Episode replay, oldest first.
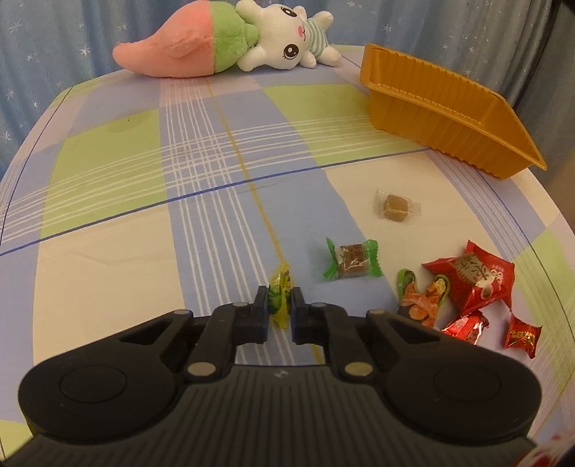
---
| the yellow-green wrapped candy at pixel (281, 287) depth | 149 mm. |
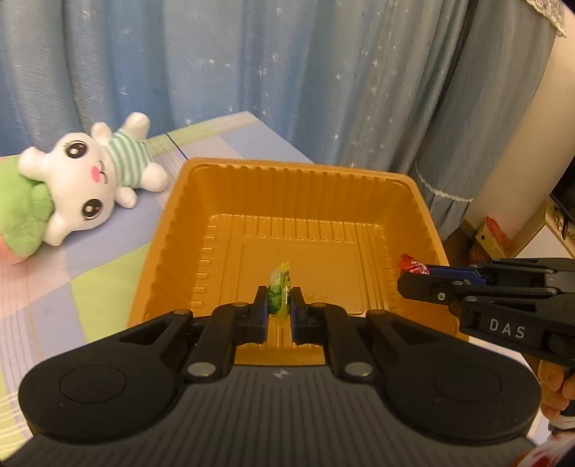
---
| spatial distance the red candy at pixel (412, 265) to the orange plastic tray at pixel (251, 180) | 193 mm. |
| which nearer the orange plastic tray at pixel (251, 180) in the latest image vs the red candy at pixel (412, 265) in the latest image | The red candy. |
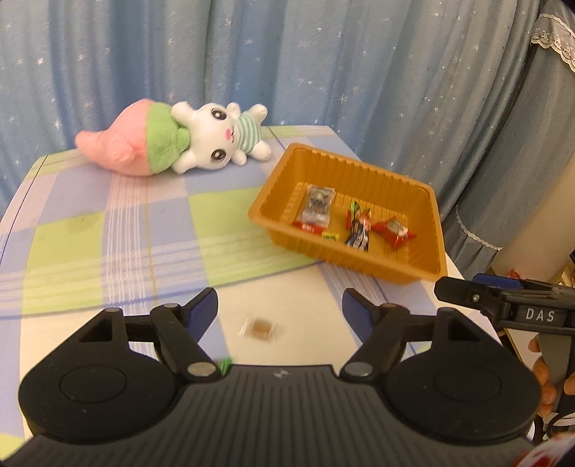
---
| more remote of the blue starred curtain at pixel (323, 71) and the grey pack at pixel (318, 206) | The blue starred curtain. |
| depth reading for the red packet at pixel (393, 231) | 394 mm. |
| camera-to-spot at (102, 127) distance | 546 mm. |
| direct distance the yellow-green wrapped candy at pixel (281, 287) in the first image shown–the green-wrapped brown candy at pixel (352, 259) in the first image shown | 64 mm. |
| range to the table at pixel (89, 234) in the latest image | 344 mm. |
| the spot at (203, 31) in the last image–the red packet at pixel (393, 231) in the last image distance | 560 mm. |
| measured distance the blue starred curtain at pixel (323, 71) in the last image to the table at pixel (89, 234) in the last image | 647 mm. |
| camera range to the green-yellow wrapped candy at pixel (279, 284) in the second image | 148 mm. |
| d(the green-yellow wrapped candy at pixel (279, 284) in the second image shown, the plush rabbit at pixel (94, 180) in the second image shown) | 256 mm. |
